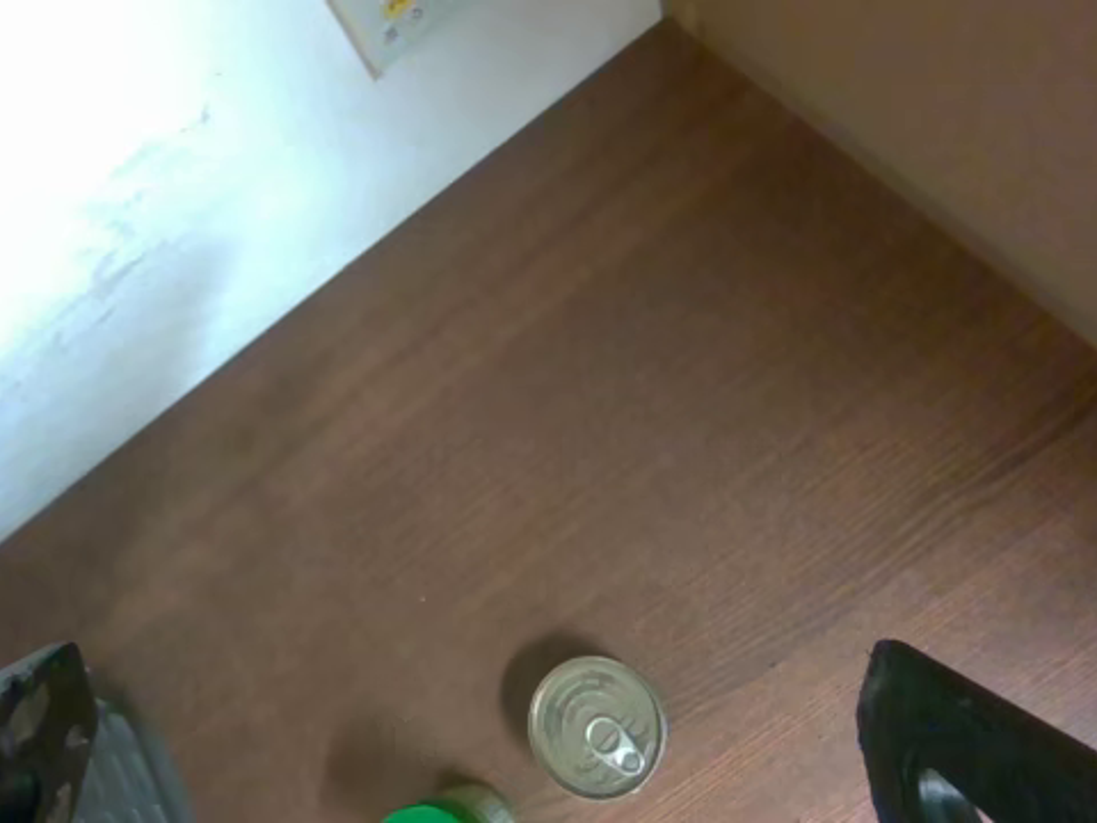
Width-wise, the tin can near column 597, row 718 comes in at 2.9 inches.
